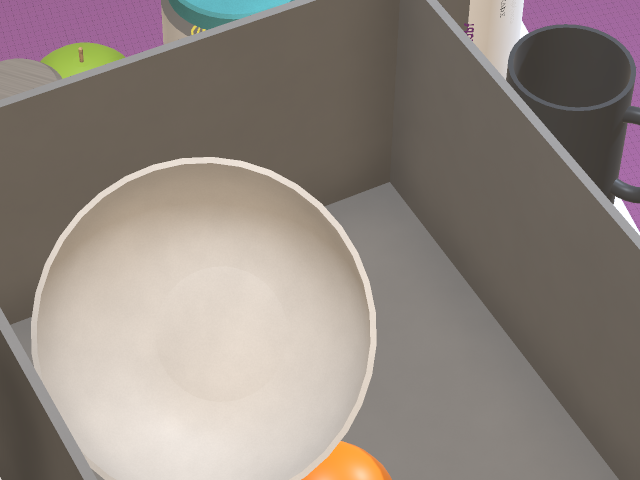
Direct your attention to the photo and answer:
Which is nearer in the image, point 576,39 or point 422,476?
point 422,476

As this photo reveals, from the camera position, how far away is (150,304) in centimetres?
104.8

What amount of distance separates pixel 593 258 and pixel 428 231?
0.657ft

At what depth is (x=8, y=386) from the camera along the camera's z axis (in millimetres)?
999

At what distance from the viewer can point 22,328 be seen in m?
1.186

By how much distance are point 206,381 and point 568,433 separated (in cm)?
22.0

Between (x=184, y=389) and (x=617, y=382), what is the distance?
226 millimetres

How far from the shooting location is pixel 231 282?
1.043 m

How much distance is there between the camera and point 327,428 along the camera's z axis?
100.7 cm

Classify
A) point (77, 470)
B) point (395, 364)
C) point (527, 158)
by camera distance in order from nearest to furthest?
point (77, 470) < point (527, 158) < point (395, 364)

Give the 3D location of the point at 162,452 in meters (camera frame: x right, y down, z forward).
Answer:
(-0.078, 0.106, 1.030)

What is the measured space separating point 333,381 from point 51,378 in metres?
0.139

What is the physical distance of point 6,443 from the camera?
1062mm

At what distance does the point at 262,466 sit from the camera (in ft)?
3.337

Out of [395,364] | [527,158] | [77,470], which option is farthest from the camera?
[395,364]

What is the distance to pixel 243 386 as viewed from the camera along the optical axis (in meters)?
1.039

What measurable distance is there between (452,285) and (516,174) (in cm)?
12.8

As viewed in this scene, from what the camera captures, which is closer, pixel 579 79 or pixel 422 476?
pixel 422 476

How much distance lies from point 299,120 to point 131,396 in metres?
0.225

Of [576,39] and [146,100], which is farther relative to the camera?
[576,39]

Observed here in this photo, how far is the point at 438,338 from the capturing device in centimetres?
118.5

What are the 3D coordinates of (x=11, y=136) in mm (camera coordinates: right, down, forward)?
(-162, -54, 1086)

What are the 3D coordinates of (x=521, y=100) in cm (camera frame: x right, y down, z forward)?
(10.5, -7.3, 107.7)
